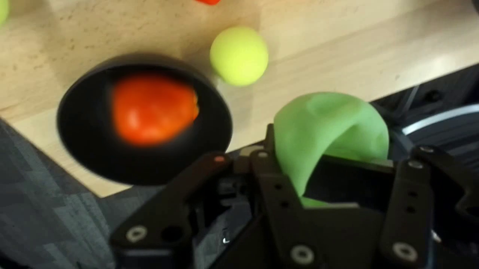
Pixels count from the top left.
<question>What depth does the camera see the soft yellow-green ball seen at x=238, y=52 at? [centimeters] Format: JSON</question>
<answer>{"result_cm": 25.3}</answer>
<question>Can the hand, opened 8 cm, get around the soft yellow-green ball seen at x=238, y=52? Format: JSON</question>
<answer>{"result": true}</answer>
